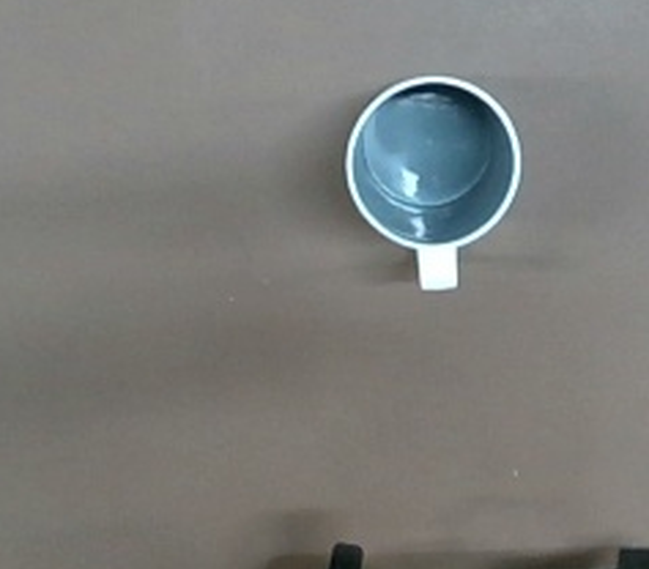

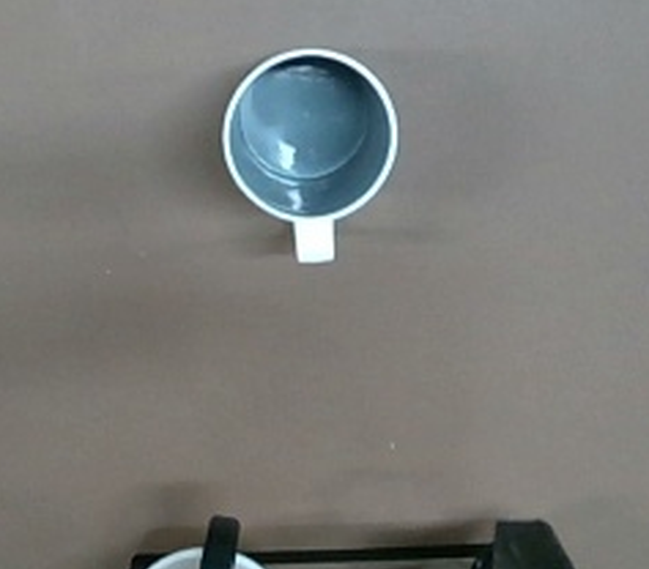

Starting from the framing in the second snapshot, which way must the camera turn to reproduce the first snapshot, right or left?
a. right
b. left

b. left

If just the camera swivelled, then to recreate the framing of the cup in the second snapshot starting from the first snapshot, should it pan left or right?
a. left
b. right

b. right

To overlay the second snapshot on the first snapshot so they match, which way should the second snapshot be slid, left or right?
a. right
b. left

a. right

